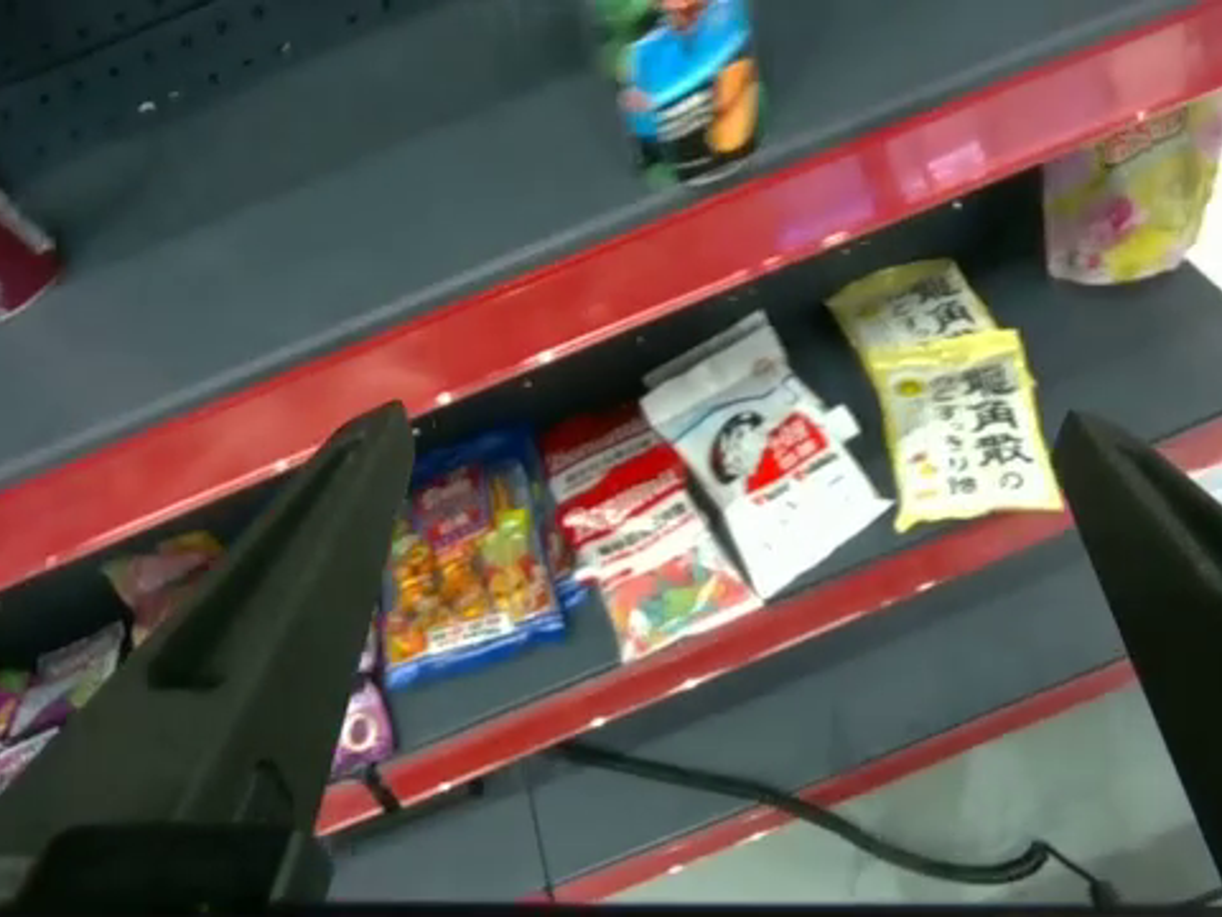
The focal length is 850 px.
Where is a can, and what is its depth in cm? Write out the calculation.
Position in the image: (681, 49)
Edge pixels: (619, 91), (759, 91)
Span in the image = 759 - 619 = 140 px
Actual span ≈ 5.8 cm
Distance from the camera = focal length · actual span / span in the image = 850 · 5.8 / 140 = 35.2 cm
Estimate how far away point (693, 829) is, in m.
1.002
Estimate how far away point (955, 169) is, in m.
0.384
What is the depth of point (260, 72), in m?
0.552
